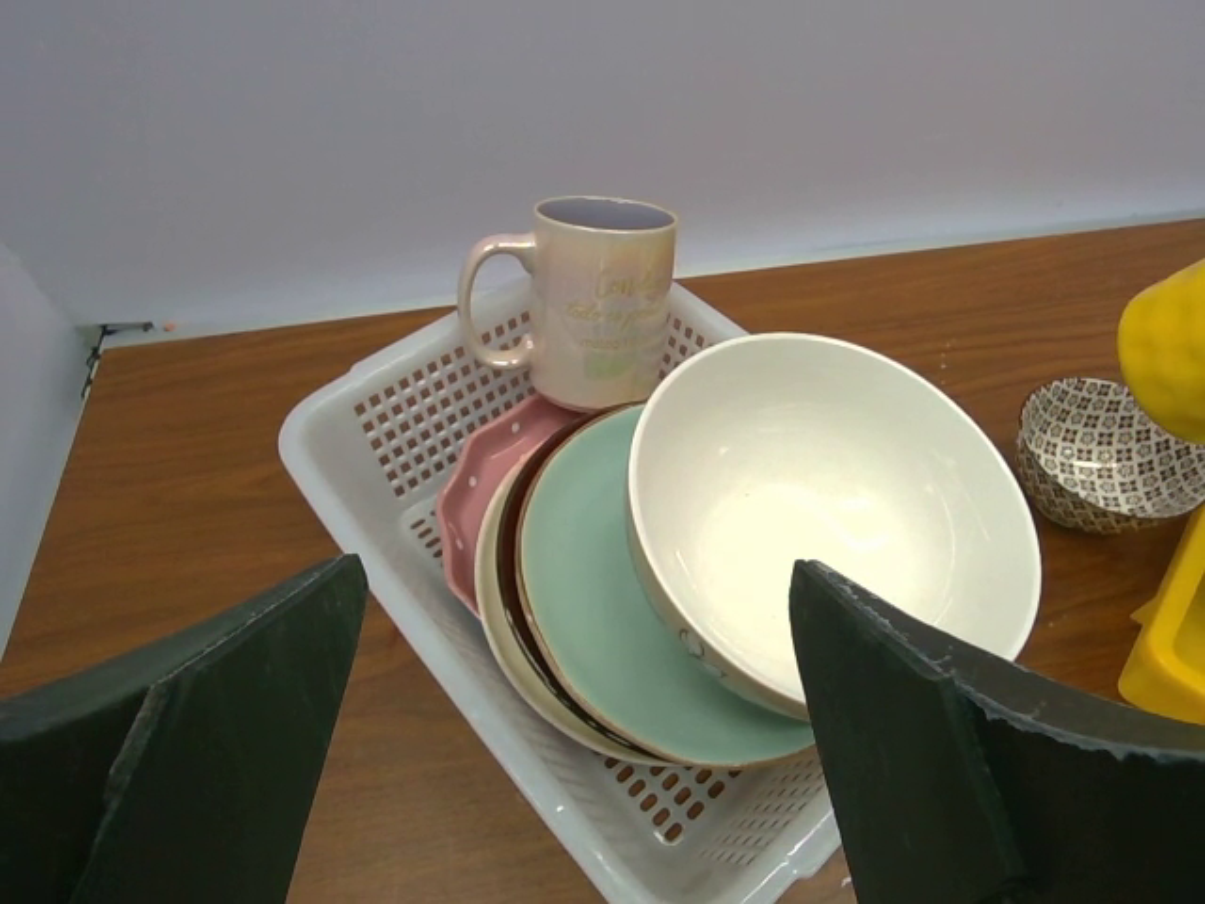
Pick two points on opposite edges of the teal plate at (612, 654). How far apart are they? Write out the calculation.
Real size ≈ 16.8 cm
Opposite edges: (553, 456), (717, 766)
Apparent size = √((717 - 553)² + (766 - 456)²) = 351 px
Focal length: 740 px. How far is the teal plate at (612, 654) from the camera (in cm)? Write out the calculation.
Depth = focal length × real size / apparent size = 740 × 16.8 / 351 = 35.4 cm
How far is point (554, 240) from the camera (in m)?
0.411
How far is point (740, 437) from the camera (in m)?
0.369
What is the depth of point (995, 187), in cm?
68.6
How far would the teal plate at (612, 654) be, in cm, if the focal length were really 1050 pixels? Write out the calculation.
Depth = focal length × real size / apparent size = 1050 × 16.8 / 351 = 50.3 cm
